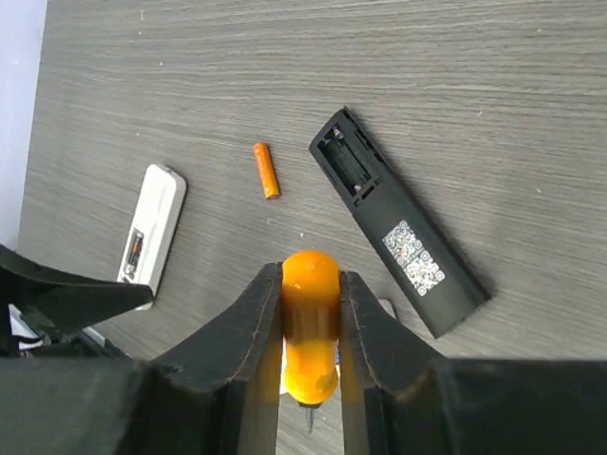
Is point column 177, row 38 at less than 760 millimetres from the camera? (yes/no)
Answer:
Yes.
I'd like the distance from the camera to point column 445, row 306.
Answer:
Somewhere near 261 millimetres.
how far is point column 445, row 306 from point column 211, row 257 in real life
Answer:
About 214 millimetres, straight-line.
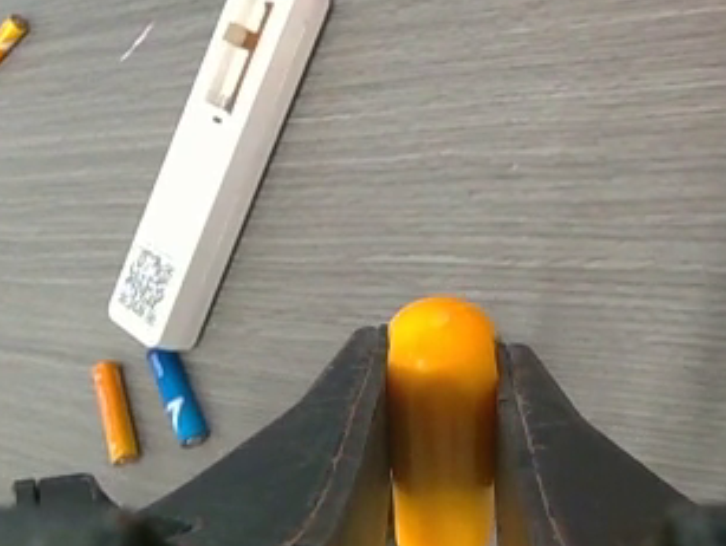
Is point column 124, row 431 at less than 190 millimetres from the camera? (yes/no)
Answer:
No.
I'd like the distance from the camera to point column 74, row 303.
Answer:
Somewhere near 426 millimetres.
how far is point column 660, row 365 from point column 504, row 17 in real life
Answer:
About 126 millimetres, straight-line.
